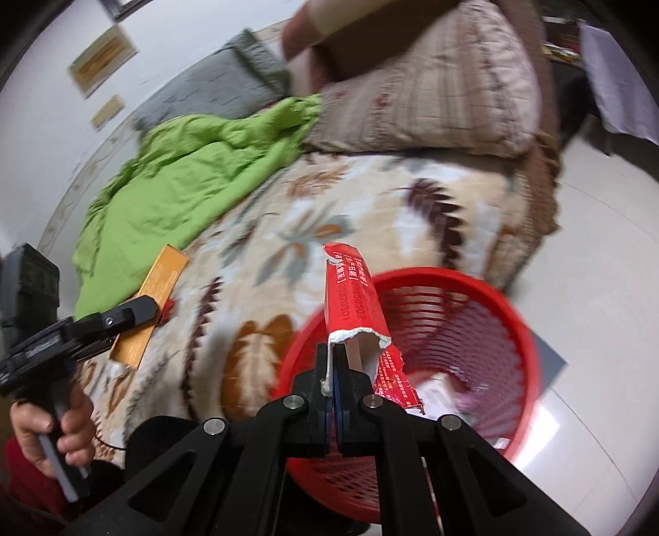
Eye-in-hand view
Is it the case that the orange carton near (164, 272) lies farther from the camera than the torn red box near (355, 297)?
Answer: Yes
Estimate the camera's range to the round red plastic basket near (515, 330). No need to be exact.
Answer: 14 cm
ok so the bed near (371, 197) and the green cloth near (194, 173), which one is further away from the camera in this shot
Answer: The green cloth
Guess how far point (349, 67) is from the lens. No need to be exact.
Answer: 62 cm
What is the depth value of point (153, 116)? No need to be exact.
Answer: 65 cm
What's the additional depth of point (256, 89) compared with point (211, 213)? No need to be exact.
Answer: 10 cm
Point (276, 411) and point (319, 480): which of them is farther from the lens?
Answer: Point (319, 480)
